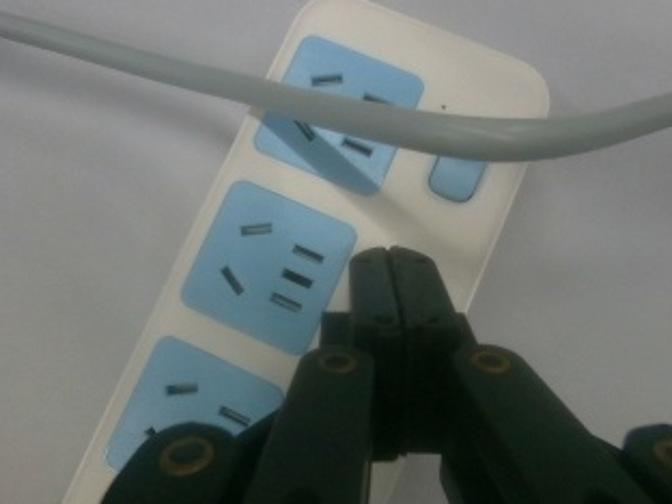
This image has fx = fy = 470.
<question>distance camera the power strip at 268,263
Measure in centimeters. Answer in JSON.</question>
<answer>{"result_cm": 11.4}</answer>
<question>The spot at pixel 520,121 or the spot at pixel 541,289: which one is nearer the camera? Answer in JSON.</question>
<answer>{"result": "spot at pixel 520,121"}</answer>
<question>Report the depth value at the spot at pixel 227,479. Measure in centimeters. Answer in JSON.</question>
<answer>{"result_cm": 5.3}</answer>
